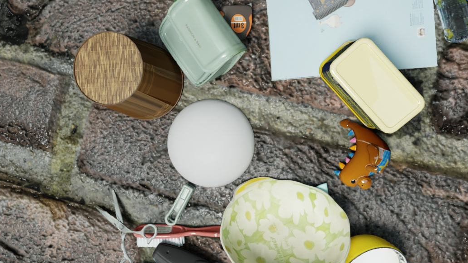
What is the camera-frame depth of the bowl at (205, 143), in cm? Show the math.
Edges: (210, 99), (210, 187)
Actual size across the view ≈ 14.5 cm
Size in pixels = 187 - 99 = 88 px
Focal length ≈ 410 px
Depth = focal length · actual size / size in pixels = 410 · 14.5 / 88 = 67.6 cm
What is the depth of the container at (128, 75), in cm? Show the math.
Edges: (75, 56), (181, 95)
Actual size across the view ≈ 17.3 cm
Size in pixels = √((181 - 75)² + (95 - 56)²) = 113 px
Depth = focal length · actual size / size in pixels = 410 · 17.3 / 113 = 62.8 cm
